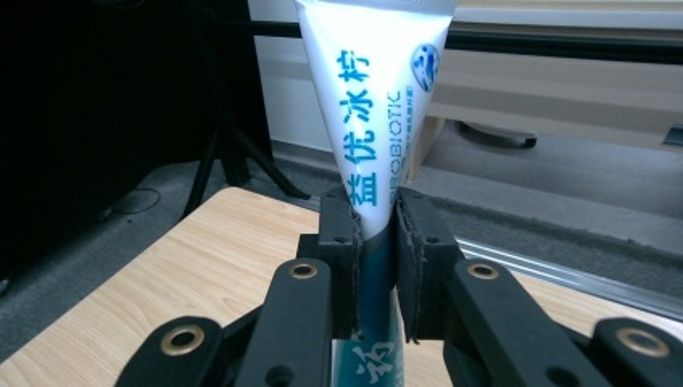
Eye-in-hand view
farther from camera (the tube at (376, 104) vs the spot at pixel (606, 365)): the tube at (376, 104)
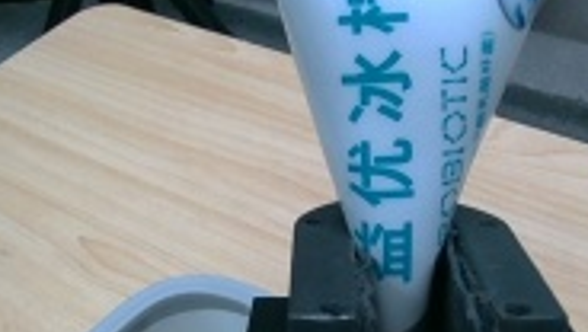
farther from camera (the white rectangular container at (123, 327) vs the white toothpaste tube at (410, 27)): the white rectangular container
